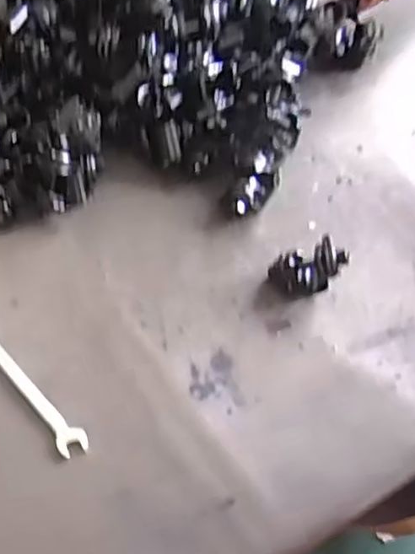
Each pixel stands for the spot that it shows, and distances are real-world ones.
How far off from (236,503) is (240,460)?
36 mm

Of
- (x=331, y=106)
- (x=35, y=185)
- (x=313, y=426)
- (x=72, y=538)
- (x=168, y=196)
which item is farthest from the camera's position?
(x=331, y=106)

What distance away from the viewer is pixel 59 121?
0.624m

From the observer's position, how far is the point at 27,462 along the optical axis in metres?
0.495

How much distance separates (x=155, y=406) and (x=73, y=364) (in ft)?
0.266

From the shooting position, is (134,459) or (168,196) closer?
(134,459)

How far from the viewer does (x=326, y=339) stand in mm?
592

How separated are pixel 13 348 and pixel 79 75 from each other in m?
0.291

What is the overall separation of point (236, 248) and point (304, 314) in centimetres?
9.4

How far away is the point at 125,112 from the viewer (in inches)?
26.37

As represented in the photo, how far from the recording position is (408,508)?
35.43 inches

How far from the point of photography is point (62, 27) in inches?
27.27

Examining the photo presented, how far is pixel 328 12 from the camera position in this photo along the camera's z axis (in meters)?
0.751

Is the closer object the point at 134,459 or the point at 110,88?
the point at 134,459

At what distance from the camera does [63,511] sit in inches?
18.93

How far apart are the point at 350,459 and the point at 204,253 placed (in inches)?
9.27

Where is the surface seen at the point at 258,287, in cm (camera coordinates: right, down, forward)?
(4.6, 1.2, 61.5)

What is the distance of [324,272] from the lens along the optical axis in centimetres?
59.3

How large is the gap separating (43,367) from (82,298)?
0.260 feet

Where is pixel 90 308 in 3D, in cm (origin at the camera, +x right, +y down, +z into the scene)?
(-10.7, 2.9, 57.8)

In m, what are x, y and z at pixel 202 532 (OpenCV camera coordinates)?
(-0.002, 0.203, 0.484)

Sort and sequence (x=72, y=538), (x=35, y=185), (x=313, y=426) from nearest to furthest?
(x=72, y=538), (x=313, y=426), (x=35, y=185)
